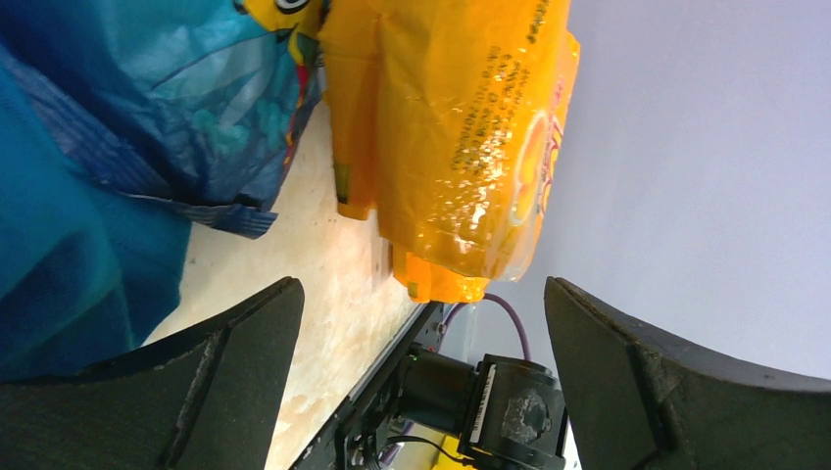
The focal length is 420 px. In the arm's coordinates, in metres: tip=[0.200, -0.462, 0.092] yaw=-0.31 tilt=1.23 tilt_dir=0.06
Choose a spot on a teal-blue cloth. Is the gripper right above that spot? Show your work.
Teal-blue cloth: pixel (93, 245)
Going straight down, the gripper lands at: (246, 248)
Gap right in the image ≈ -0.062 m
Gap up in the image ≈ 0.041 m
Image right, in the arm's axes = (cos(yaw), sin(yaw)) = (cos(-0.31), sin(-0.31)) = (0.952, -0.305)
Image up, in the arm's axes = (-sin(yaw), cos(yaw)) = (0.305, 0.952)
Move = gap right * image right + gap up * image up = -0.062 * (0.952, -0.305) + 0.041 * (0.305, 0.952) = (-0.047, 0.058) m
Goal = tip + move = (0.200, -0.462) + (-0.047, 0.058) = (0.153, -0.404) m
Length of the move = sqrt((-0.047)^2 + 0.058^2) = 0.075 m
Lined up (within 0.02 m)? 0.075 >= 0.02, so no
